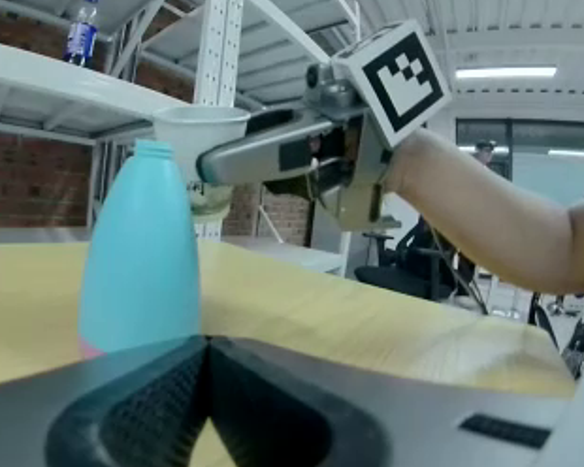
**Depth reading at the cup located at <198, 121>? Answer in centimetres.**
17.3

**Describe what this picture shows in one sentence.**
A light blue bottle stands on a wooden tabletop in front of a gripper, while a person's arm reaches in with a handheld device near a pale cup, with white shelving and a brick wall behind.

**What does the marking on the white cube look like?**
It is a black-and-white square marker with a blocky pattern inside a black border.

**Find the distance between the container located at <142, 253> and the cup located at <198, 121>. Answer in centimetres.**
9.6

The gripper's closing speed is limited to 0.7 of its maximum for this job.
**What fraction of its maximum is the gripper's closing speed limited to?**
The closing speed is limited to 0.7 of its maximum.

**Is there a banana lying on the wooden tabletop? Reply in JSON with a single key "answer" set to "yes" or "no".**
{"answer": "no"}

